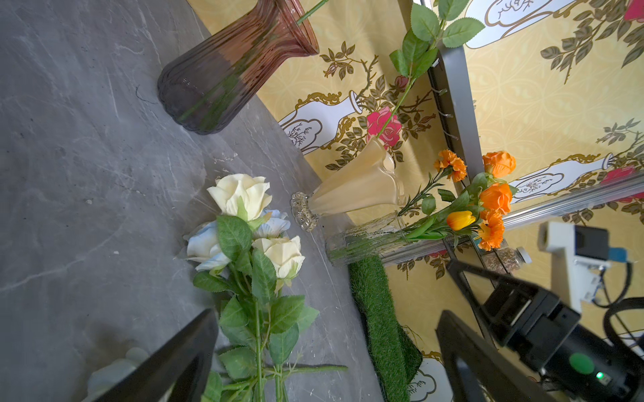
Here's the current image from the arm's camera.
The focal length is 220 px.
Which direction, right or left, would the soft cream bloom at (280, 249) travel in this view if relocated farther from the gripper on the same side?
left
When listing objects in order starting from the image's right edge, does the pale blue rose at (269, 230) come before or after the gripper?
after
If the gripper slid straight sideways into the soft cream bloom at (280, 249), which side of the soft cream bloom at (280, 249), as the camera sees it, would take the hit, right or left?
right
